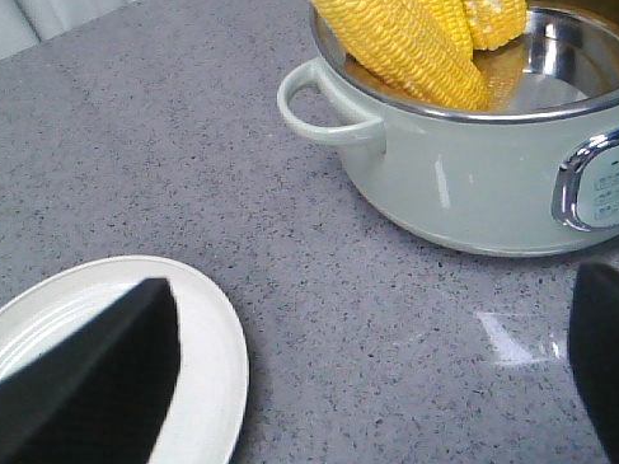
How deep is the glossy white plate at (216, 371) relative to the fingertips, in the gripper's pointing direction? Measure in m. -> 0.193 m
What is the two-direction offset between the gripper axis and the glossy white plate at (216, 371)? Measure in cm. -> left by 8.7 cm, down by 17.7 cm
